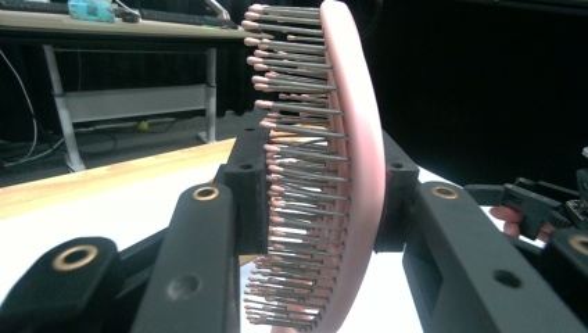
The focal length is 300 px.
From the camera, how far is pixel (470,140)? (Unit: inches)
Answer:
Approximately 43.7 inches.
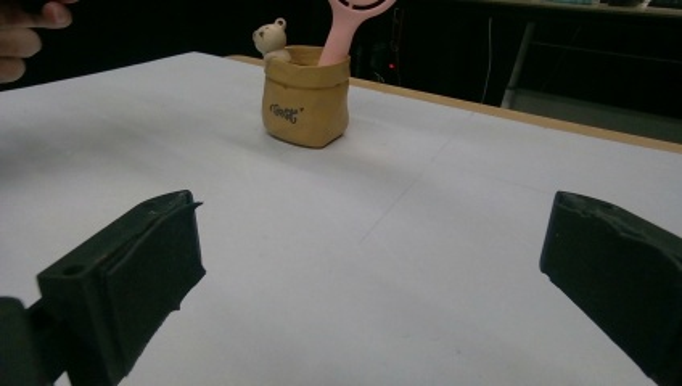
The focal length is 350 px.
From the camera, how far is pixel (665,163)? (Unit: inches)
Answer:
Approximately 12.6 inches.
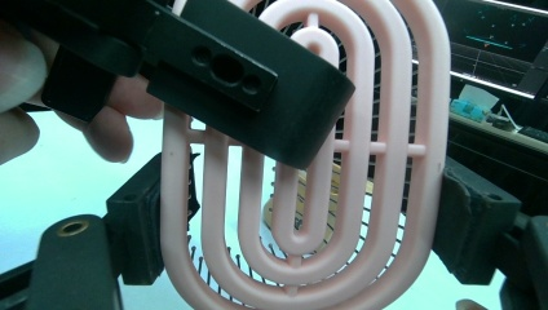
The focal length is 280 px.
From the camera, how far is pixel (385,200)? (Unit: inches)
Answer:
Approximately 2.8 inches.
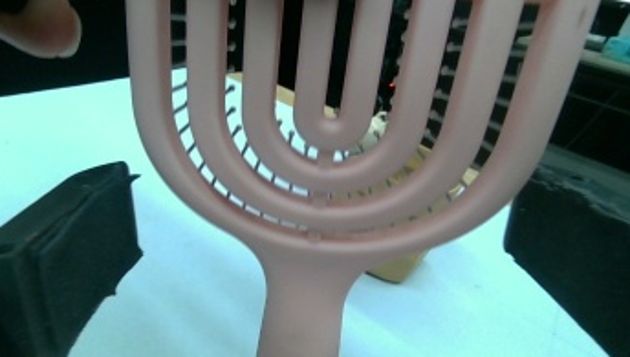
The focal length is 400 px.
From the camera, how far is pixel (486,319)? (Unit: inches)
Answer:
Approximately 10.7 inches.
